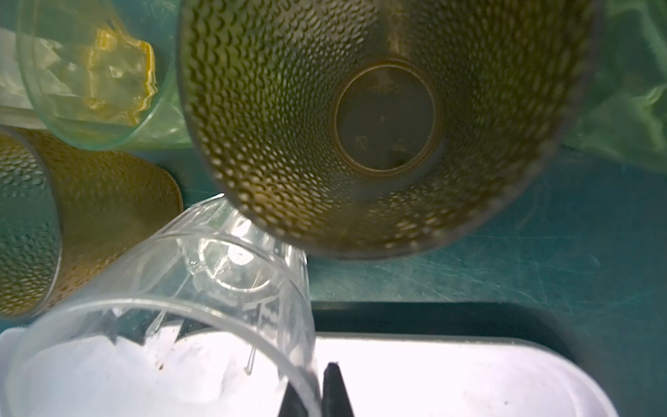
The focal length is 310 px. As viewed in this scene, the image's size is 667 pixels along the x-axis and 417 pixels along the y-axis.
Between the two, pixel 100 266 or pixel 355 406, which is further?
pixel 355 406

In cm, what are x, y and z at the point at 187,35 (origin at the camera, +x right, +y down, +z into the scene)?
(-3.2, -3.5, 6.5)

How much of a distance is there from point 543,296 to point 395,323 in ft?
0.208

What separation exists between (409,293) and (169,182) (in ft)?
0.479

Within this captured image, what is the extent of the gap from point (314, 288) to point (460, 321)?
2.78 inches

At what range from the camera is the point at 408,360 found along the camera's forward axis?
0.513 feet

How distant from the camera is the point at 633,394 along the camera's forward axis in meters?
0.140

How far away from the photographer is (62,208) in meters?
0.107

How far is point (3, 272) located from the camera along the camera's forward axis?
0.122 meters

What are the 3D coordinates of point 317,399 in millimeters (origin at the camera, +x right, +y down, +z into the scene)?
(-4, 45, 80)

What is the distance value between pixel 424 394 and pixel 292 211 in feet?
0.418

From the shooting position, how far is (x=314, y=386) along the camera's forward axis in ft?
0.273

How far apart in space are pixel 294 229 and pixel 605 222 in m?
0.136

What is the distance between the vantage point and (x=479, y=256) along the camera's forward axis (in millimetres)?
148

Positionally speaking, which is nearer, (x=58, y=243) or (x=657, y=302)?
(x=58, y=243)

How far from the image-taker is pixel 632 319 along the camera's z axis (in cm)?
13.8

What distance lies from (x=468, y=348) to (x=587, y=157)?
0.293 feet

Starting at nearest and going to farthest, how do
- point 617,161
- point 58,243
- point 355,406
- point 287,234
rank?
point 287,234 < point 58,243 < point 617,161 < point 355,406

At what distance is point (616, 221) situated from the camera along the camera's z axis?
137 mm

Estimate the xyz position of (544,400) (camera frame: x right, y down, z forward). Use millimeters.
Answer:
(89, 77, 145)

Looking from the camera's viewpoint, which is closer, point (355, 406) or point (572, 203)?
point (572, 203)

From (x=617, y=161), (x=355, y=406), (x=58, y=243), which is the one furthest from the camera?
(x=355, y=406)

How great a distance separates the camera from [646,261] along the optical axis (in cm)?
13.6
